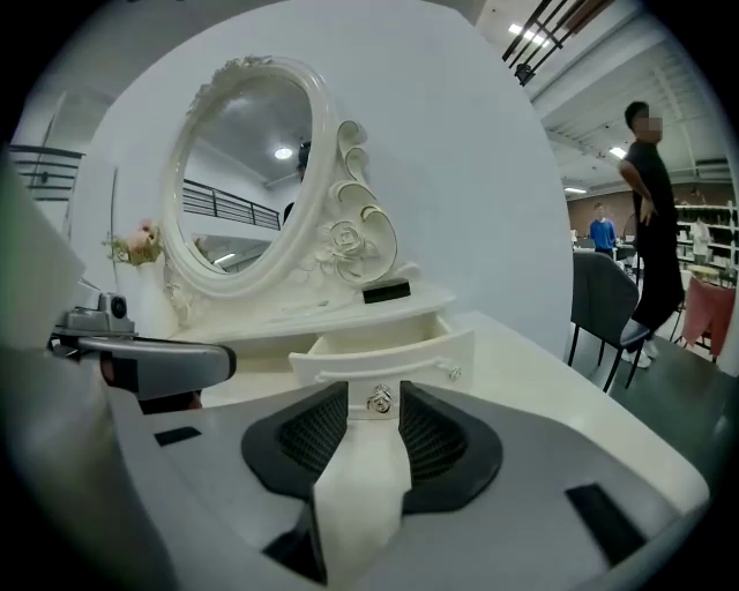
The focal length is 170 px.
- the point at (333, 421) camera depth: 90mm
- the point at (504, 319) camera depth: 350mm
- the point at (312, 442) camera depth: 71mm
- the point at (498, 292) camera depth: 337mm
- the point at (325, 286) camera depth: 317mm
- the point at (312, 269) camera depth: 312mm
